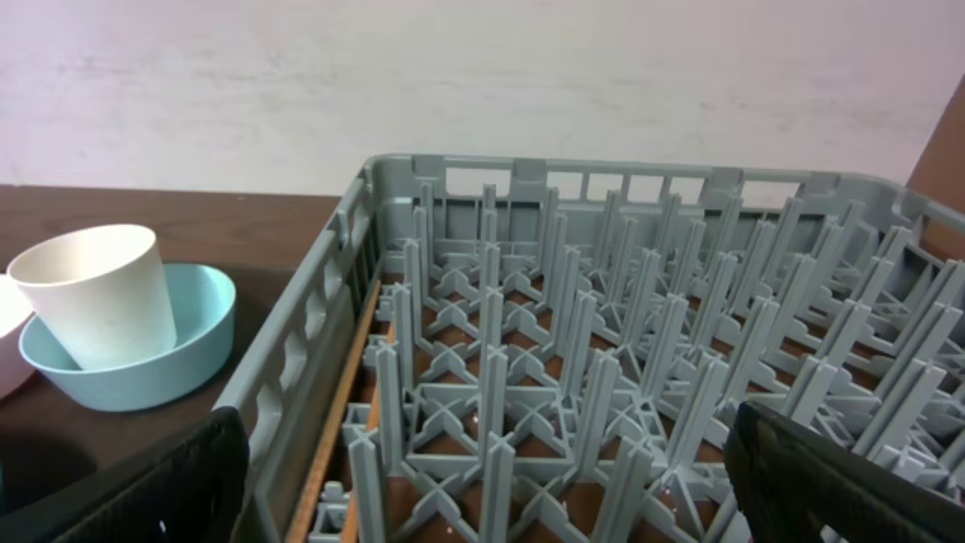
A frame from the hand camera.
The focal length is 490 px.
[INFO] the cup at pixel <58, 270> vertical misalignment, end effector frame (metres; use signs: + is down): 0.05
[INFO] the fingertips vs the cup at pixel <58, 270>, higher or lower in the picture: lower
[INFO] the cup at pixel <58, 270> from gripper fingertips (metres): 0.33
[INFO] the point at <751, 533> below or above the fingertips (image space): below
